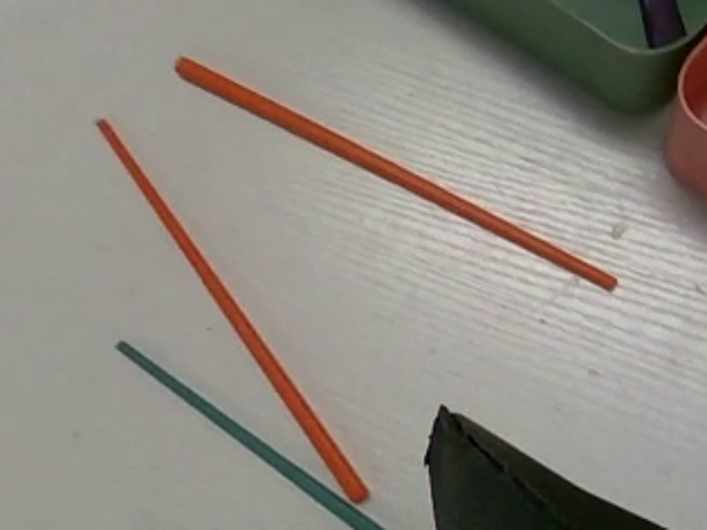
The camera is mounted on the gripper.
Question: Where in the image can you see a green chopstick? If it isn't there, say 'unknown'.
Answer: column 279, row 463

